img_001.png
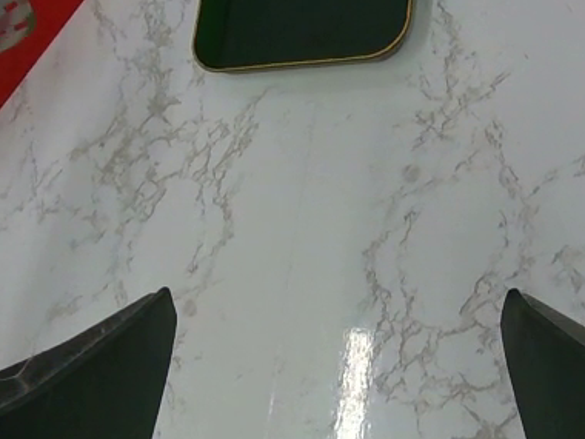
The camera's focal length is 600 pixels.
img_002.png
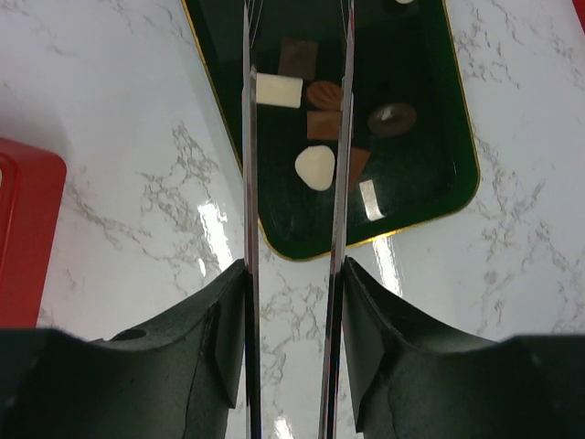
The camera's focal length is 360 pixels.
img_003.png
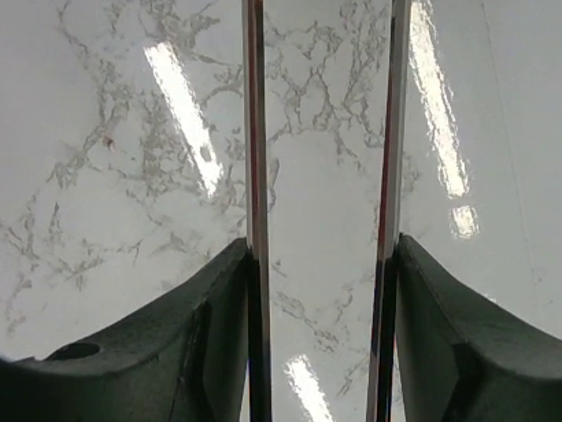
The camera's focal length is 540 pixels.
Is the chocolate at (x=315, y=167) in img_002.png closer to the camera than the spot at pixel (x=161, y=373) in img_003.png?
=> no
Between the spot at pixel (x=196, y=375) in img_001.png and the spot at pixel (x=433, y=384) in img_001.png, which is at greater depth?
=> spot at pixel (x=196, y=375) in img_001.png
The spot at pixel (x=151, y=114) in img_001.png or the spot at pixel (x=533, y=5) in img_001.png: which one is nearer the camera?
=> spot at pixel (x=533, y=5) in img_001.png
